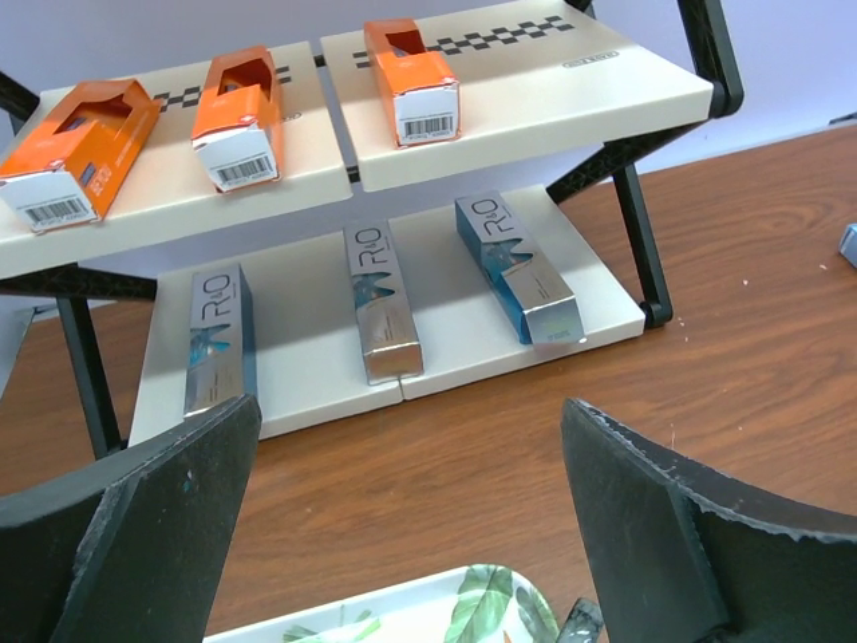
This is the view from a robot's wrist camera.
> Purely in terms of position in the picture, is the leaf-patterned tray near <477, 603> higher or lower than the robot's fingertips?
lower
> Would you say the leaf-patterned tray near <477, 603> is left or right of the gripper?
right
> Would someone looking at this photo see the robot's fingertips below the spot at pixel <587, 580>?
no
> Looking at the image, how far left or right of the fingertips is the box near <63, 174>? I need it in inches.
left 7.0 inches
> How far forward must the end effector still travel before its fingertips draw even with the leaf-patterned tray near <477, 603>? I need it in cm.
1.0 centimetres
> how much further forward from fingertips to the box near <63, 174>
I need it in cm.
15.0 centimetres
